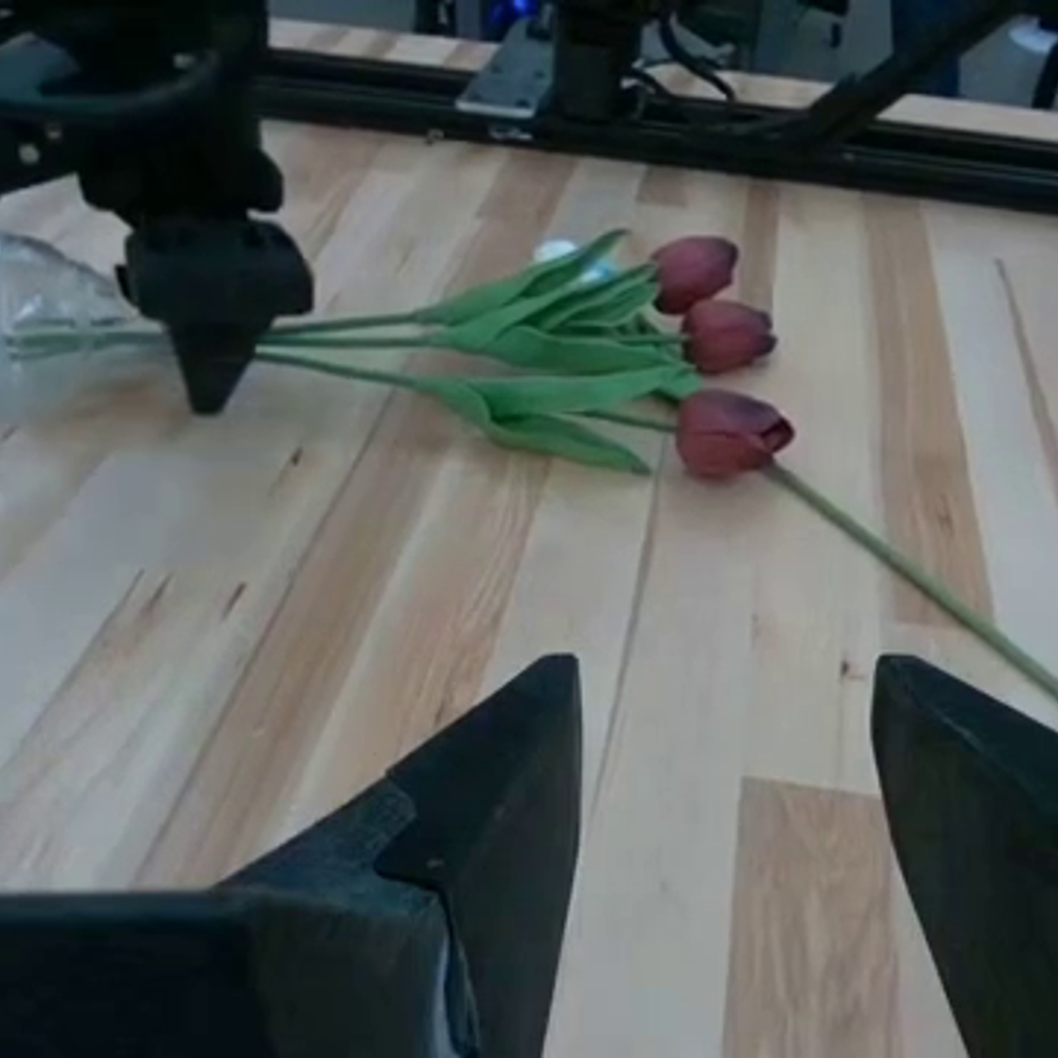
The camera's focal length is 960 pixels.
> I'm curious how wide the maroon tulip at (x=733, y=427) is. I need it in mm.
roughly 49 millimetres
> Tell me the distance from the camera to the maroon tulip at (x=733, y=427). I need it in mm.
roughly 388 millimetres
